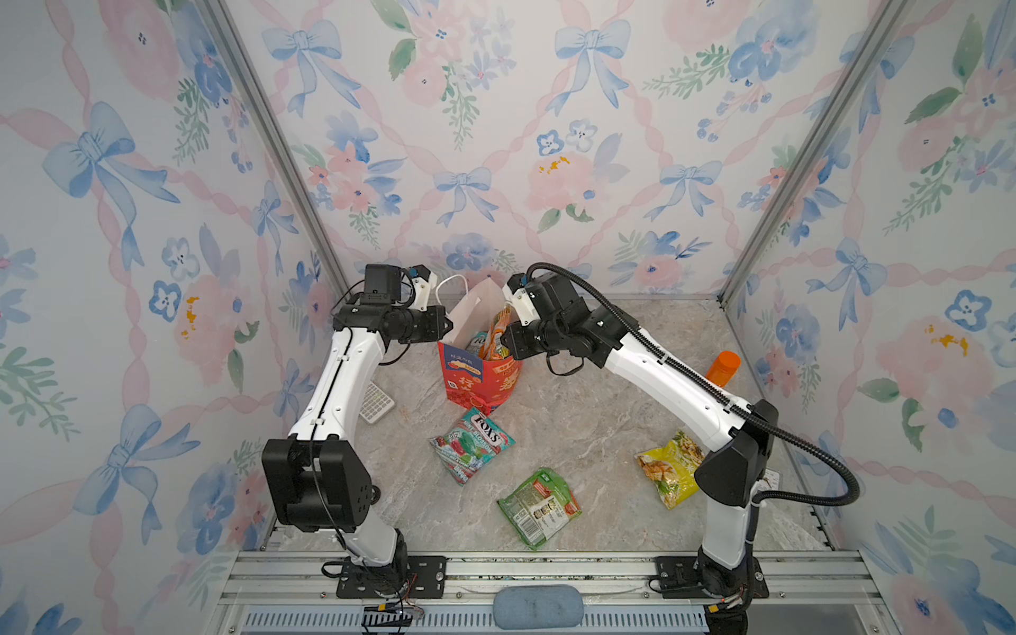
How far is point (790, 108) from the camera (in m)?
0.848
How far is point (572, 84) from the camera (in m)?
0.826
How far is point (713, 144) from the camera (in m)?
0.909
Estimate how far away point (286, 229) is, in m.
0.950
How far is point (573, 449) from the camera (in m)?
0.924
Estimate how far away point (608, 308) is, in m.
0.539
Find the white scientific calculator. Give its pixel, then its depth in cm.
(376, 402), 98.2 cm
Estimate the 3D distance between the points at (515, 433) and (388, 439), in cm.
30.1
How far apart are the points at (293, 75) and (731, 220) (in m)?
1.086
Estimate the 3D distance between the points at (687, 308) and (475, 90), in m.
0.841
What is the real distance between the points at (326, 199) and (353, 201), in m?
0.066
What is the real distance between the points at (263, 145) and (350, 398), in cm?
70.9
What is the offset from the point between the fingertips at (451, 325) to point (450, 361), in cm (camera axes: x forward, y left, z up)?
-1.2, 0.0, -7.5
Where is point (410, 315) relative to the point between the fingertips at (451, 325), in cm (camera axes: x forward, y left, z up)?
-13.2, 5.2, 1.4
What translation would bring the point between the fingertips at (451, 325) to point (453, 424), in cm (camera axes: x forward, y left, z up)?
11.9, 1.3, -23.5
